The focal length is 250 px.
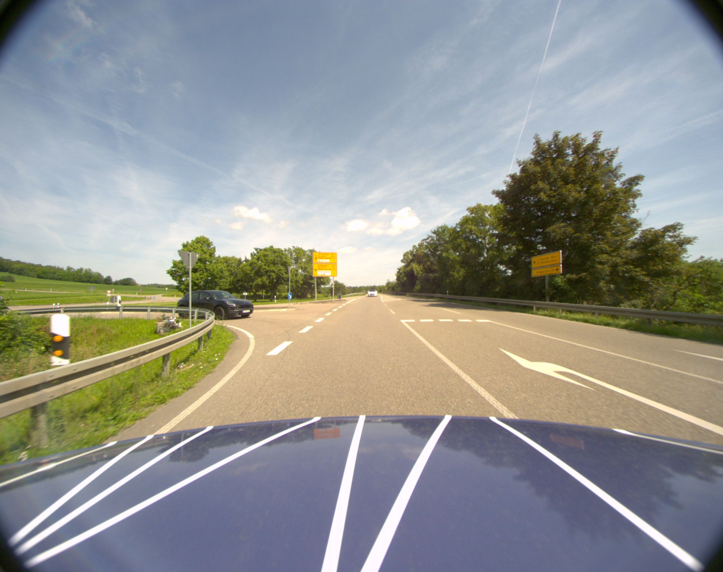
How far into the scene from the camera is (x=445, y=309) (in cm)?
1798

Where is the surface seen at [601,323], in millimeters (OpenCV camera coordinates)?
(9816, 1414, 10439)

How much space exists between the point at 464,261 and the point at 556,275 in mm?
14138

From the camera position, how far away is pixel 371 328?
10.3 metres

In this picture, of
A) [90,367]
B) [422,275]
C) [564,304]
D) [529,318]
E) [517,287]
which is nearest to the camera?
[90,367]

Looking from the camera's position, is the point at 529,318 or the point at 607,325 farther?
the point at 529,318

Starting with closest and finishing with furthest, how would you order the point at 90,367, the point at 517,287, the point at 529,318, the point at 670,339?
the point at 90,367 < the point at 670,339 < the point at 529,318 < the point at 517,287

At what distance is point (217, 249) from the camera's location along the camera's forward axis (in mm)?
52226

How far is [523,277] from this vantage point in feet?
61.6

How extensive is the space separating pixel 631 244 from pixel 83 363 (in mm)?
23266

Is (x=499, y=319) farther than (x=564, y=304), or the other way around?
(x=564, y=304)

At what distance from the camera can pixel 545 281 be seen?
649 inches

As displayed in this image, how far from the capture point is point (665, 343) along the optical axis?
7505mm

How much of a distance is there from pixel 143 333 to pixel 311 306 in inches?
554

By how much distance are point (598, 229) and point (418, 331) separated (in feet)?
48.6

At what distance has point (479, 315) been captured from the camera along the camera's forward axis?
46.5ft

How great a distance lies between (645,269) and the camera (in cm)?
1488

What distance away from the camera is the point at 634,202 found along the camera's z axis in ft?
49.5

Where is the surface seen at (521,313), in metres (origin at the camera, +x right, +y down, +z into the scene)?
(9.75, 1.49, 15.58)

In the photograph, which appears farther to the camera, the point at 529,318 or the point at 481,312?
the point at 481,312

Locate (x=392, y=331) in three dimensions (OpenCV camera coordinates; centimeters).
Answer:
(108, 158, 946)

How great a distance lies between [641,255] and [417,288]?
4454 centimetres

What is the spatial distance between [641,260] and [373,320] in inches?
574
